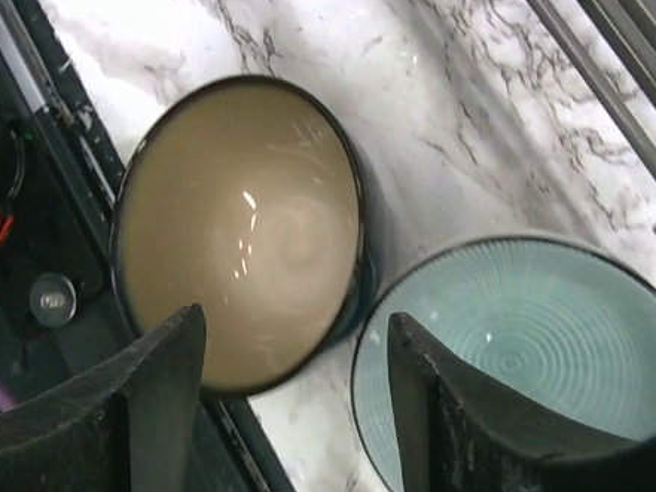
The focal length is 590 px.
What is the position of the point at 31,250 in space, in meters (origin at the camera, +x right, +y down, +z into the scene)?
(-0.167, 0.003, 0.324)

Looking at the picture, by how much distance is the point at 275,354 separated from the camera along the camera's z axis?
0.786 feet

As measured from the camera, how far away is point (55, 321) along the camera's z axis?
12.50 inches

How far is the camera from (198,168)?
25.1 centimetres

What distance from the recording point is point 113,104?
1.032 ft

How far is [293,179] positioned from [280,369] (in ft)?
0.27

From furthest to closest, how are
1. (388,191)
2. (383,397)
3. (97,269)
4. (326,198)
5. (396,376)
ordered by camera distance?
(97,269) > (388,191) > (326,198) > (383,397) > (396,376)

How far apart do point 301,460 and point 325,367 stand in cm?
4.9

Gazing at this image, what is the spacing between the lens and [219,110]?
23.5 cm

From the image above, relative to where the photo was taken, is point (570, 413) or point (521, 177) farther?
point (521, 177)

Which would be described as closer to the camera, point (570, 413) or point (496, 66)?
point (570, 413)

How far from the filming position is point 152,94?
308 mm

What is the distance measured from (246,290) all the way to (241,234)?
0.03 meters

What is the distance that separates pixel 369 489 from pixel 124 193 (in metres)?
0.18

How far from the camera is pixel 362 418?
0.688ft

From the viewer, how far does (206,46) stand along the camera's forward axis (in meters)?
0.30

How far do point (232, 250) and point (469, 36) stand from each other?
0.14m

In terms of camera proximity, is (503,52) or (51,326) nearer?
(503,52)

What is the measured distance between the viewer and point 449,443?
0.08m

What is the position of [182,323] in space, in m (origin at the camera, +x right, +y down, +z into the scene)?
(-0.033, 0.018, 0.132)

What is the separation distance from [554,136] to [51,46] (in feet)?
0.89

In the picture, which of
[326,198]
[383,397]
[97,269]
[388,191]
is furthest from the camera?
[97,269]

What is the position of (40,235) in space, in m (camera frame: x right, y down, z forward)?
(-0.161, -0.006, 0.322)
